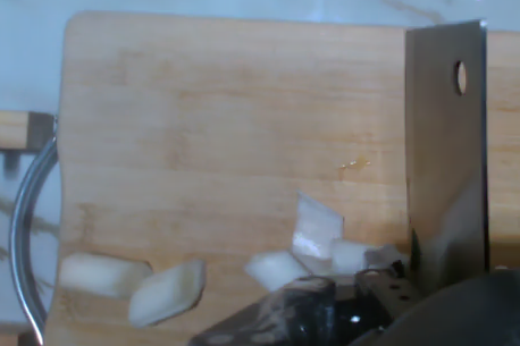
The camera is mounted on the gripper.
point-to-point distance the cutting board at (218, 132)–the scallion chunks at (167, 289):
7.9 cm
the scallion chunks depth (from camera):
24.2 cm
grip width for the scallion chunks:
2.2 cm
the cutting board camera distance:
25.9 cm
